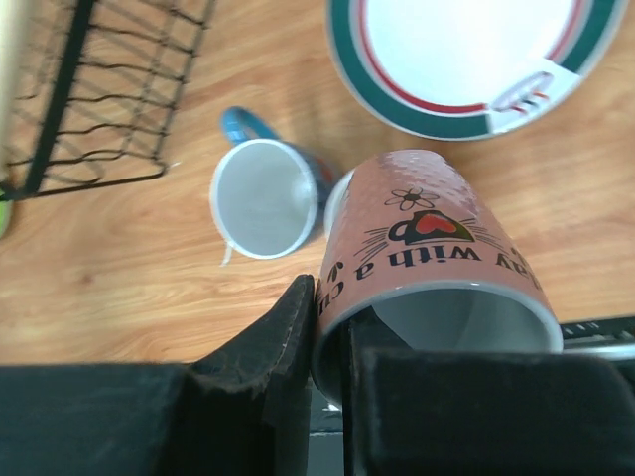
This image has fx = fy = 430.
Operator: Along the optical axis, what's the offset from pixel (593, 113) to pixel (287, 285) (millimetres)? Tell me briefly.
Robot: The gap is 127mm.
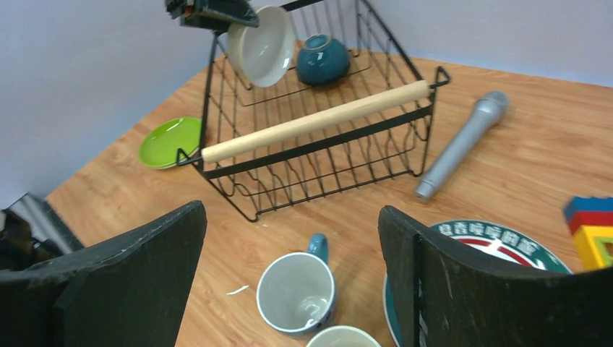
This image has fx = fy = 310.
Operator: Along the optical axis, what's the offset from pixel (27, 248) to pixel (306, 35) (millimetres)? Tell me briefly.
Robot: The gap is 364mm.
